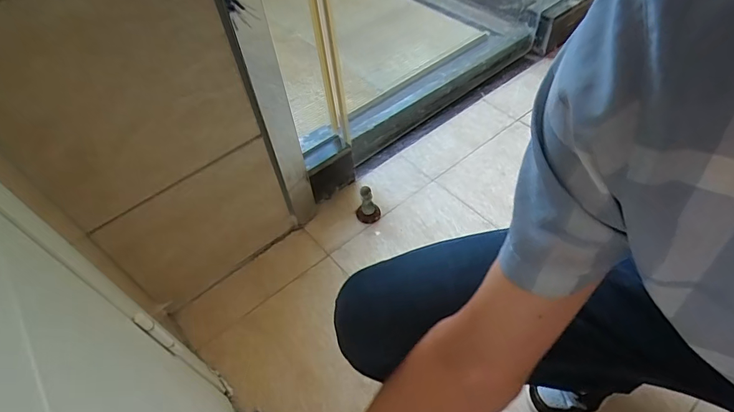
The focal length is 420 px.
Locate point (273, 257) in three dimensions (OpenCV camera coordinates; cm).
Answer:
(-19.0, 10.5, 85.9)

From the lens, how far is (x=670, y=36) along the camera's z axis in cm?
18.1

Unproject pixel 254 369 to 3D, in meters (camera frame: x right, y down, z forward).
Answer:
(-0.193, 0.281, 0.726)

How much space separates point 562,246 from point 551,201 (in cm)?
2.8

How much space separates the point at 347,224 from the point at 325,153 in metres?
0.158

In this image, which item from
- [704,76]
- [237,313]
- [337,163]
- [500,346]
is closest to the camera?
[704,76]

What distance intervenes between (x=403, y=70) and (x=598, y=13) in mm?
1037

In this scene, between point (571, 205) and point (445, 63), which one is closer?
point (571, 205)

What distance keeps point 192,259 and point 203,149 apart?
0.746 ft

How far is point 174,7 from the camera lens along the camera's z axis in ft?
1.592

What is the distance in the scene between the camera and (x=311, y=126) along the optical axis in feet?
3.918

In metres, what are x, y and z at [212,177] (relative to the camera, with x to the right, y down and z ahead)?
(-0.249, -0.047, 0.681)

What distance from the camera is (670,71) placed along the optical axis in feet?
0.608

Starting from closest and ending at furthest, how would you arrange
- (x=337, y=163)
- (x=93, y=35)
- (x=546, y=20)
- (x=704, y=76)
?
1. (x=704, y=76)
2. (x=93, y=35)
3. (x=337, y=163)
4. (x=546, y=20)

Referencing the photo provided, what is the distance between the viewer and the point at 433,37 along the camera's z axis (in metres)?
1.285

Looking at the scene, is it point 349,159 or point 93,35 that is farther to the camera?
point 349,159

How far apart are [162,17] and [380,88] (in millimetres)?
747

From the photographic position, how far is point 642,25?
0.190 meters

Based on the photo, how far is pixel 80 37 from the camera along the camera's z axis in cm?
46.3

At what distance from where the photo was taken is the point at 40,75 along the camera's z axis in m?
0.472

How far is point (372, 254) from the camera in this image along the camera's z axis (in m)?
0.843

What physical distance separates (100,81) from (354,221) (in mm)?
524

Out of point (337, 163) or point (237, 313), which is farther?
point (337, 163)
